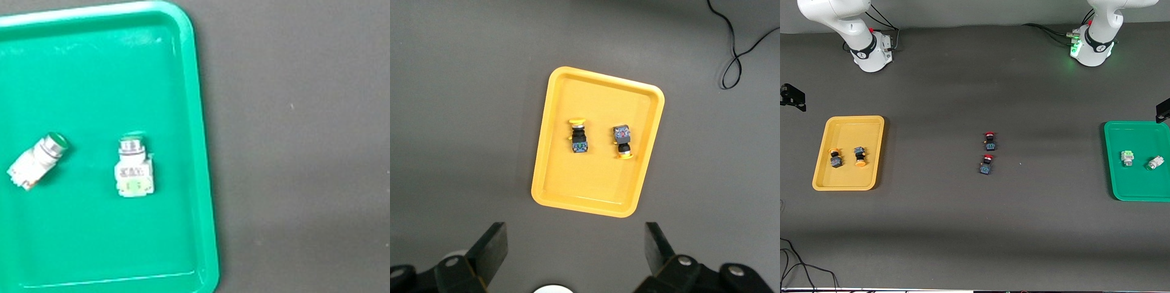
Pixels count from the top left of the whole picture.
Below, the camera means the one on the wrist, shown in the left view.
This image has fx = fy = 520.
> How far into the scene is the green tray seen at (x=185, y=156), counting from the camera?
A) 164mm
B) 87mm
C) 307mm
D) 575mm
D
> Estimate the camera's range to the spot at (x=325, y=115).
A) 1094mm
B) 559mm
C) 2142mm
B
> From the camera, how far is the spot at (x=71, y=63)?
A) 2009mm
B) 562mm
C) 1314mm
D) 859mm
B
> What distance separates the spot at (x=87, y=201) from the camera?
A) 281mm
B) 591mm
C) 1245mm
B
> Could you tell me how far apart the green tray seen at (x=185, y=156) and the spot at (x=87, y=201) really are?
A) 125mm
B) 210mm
A
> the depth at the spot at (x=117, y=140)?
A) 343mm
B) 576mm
B
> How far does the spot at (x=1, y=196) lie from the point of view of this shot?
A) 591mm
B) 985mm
A
